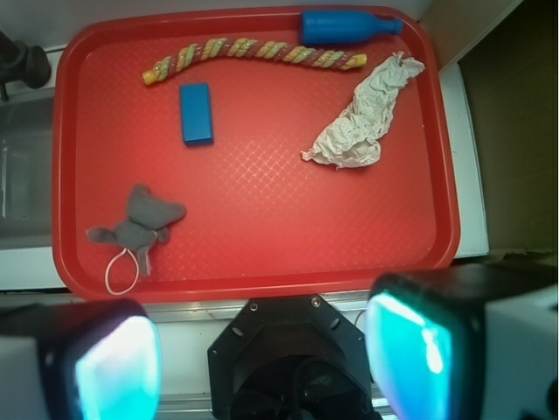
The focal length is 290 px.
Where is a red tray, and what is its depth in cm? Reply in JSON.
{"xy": [276, 223], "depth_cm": 28.7}
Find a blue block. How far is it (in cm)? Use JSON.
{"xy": [196, 124], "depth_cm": 27.9}
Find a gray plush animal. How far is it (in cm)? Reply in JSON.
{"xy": [150, 214], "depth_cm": 26.1}
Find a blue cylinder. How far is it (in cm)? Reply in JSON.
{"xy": [323, 26], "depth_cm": 27.6}
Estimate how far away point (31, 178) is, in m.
0.289
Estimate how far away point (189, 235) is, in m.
0.284
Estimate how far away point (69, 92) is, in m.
0.284
